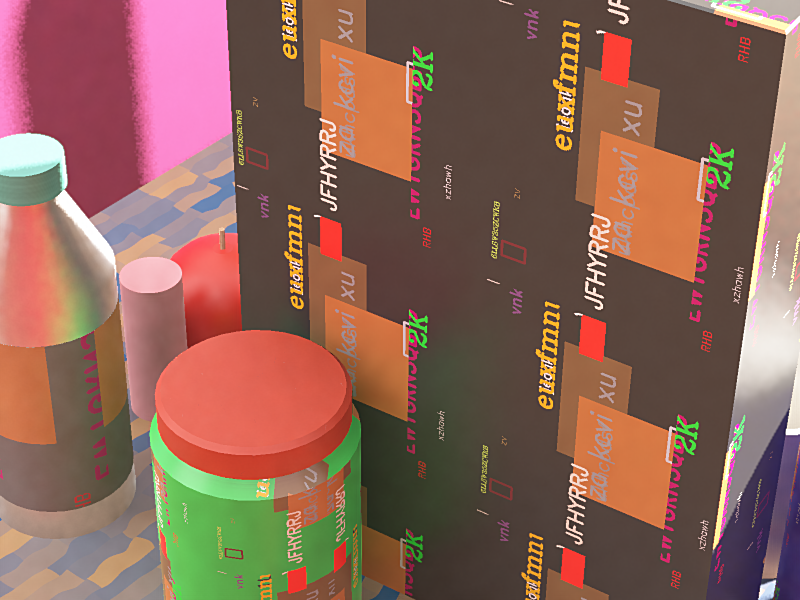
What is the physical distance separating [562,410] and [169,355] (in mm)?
228

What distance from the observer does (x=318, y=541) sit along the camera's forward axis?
2.278ft

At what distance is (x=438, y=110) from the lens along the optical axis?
633 millimetres

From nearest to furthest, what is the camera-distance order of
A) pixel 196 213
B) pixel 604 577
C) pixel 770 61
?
pixel 770 61, pixel 604 577, pixel 196 213

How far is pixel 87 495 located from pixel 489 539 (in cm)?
17.1

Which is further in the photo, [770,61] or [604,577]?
[604,577]

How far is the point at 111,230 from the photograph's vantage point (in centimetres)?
97.7

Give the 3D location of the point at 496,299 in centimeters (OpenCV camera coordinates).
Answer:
(3.3, 0.0, 66.2)

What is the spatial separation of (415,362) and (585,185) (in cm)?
11.6

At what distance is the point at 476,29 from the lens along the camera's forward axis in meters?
0.608

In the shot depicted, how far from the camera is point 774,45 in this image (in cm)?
55.1

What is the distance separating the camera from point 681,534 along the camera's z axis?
2.196 ft

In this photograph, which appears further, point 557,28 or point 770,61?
point 557,28

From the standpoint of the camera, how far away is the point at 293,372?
2.287ft

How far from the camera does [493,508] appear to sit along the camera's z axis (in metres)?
0.716

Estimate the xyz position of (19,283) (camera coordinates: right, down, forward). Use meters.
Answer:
(-0.142, -0.006, 0.726)

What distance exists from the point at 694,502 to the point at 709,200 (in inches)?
4.71
